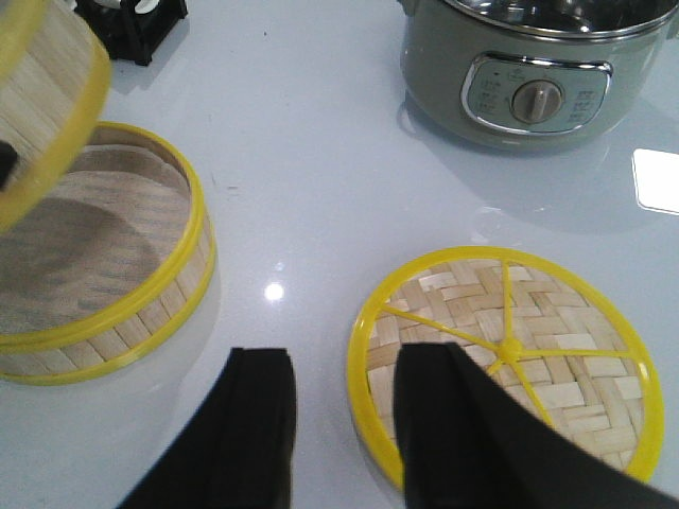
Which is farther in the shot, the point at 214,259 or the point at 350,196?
the point at 350,196

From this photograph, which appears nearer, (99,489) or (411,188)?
(99,489)

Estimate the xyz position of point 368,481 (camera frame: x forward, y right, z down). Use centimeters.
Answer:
(34.9, 2.2, 15.9)

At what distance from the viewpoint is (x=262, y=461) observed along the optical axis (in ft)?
0.233

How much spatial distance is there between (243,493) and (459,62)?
0.459 metres

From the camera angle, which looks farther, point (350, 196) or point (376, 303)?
point (350, 196)

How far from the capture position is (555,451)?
0.226 ft

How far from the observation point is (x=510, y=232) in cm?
47.9

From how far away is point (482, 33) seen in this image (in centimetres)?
43.7

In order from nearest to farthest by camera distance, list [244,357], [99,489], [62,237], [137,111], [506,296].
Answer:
[244,357] < [99,489] < [506,296] < [62,237] < [137,111]

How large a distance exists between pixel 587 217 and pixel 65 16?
443 mm

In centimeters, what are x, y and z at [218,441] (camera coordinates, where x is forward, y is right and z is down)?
(7.6, -1.7, 2.9)

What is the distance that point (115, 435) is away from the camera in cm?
36.7

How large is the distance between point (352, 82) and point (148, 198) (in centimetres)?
28.0

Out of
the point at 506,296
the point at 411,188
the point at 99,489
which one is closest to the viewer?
the point at 99,489

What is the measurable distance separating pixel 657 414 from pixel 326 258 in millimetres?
269

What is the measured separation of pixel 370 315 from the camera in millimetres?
402

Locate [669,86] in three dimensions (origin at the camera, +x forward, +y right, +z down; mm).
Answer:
(610, 387, -181)

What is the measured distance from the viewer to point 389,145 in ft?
1.790

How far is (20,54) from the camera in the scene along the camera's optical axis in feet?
0.808

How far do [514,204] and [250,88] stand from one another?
1.042 ft

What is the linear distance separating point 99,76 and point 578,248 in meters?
0.402

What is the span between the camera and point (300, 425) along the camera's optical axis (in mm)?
371
